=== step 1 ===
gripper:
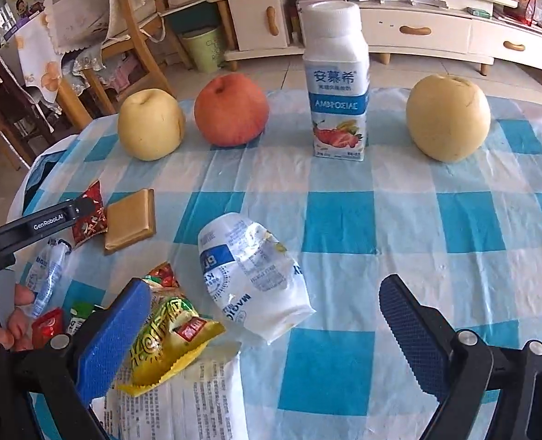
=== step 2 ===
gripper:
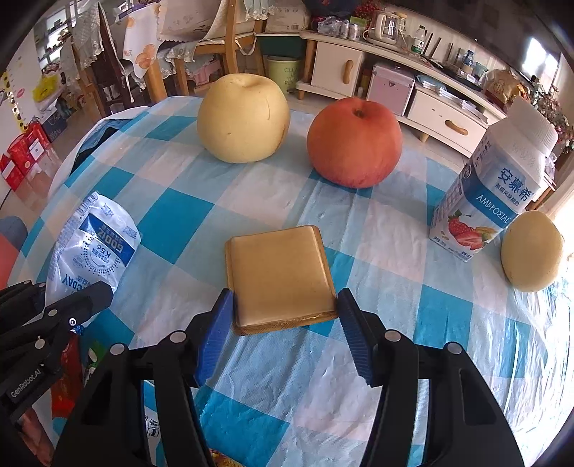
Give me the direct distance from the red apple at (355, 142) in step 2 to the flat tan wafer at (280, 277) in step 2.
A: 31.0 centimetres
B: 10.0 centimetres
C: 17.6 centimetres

B

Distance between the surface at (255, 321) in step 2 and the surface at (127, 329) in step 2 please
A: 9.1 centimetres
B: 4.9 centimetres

A

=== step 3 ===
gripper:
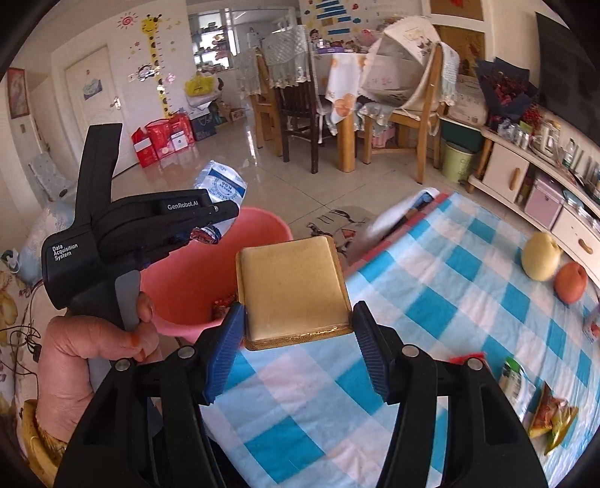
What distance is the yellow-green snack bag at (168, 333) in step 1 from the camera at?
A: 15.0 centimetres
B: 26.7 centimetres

A

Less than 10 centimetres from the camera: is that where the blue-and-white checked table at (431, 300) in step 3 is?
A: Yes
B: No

B

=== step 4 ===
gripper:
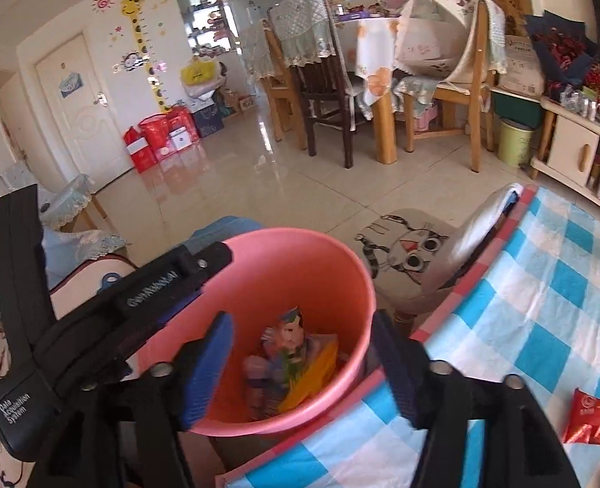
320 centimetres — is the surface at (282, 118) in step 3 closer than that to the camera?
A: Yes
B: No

A

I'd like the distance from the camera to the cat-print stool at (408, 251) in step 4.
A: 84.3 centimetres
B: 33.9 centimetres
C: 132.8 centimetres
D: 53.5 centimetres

D

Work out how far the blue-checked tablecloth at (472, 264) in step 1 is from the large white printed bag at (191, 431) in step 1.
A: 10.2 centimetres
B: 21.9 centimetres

B

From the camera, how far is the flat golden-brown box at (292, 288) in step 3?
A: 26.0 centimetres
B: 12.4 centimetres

B

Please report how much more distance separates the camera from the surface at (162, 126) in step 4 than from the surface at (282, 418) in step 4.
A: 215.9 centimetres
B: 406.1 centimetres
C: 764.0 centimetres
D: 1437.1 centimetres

A

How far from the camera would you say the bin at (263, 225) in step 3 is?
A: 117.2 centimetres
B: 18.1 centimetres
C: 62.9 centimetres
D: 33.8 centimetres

D

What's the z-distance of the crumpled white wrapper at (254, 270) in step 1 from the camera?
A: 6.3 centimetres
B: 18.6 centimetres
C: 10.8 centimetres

B

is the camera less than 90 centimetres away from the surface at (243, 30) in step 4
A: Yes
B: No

B

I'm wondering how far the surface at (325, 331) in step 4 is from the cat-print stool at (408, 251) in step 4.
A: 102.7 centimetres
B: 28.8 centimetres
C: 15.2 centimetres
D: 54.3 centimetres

B

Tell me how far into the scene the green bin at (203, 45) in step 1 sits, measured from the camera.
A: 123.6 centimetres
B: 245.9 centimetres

A

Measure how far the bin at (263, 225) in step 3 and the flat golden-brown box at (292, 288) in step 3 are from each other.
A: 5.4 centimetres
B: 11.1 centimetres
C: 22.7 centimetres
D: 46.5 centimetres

C

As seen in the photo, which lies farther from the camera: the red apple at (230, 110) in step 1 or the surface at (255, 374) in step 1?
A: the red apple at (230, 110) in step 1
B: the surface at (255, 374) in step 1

A

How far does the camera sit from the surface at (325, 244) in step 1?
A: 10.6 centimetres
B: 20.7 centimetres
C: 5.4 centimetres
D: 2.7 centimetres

B

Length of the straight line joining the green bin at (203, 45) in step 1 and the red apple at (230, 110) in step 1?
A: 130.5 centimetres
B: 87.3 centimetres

A

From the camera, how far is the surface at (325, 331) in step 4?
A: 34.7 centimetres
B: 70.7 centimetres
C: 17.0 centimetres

A

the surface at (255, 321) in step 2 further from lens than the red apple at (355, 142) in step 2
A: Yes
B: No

B

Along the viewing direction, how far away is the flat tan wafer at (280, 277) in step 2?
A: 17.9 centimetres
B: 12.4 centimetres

B

